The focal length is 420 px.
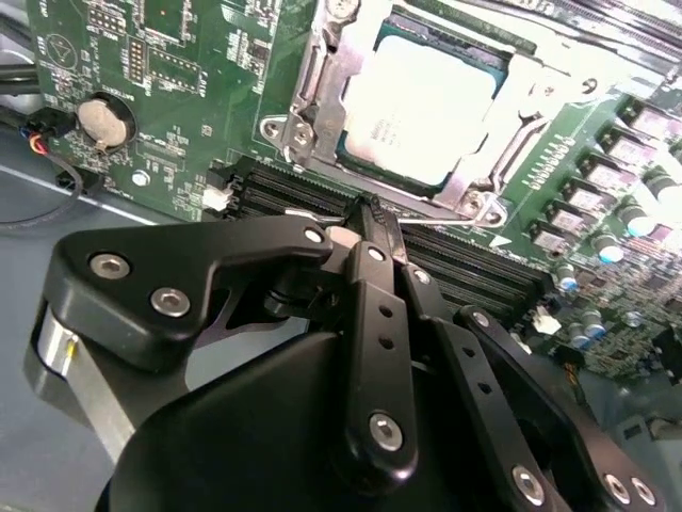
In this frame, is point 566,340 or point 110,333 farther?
point 566,340

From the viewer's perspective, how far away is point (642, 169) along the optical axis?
0.15m

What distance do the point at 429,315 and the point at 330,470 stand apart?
0.179 feet

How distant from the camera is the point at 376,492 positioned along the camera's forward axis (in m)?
0.06

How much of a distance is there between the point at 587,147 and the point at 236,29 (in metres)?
0.13

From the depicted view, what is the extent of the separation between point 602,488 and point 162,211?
193 millimetres

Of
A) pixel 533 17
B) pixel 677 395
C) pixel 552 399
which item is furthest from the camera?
pixel 677 395

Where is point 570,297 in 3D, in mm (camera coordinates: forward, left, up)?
(190, -104, -20)

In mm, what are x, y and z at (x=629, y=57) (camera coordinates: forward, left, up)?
(127, -88, 59)

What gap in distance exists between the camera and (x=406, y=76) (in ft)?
0.44

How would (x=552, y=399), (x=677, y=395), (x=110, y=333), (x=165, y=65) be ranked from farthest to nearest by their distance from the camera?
1. (x=677, y=395)
2. (x=165, y=65)
3. (x=552, y=399)
4. (x=110, y=333)

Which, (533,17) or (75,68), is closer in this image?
(533,17)

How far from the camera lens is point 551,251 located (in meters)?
0.17

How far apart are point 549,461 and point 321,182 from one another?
124 millimetres

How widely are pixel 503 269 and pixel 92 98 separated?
18.2cm

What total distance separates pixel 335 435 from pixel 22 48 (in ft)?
0.69

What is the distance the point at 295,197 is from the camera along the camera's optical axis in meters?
0.18

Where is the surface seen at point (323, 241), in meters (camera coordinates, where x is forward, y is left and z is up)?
(0.113, 0.004, 0.003)

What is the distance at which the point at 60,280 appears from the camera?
0.07 metres

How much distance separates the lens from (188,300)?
0.242 feet

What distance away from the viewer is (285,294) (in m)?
0.11

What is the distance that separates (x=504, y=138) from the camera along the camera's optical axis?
0.14m

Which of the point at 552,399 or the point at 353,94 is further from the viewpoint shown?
the point at 353,94
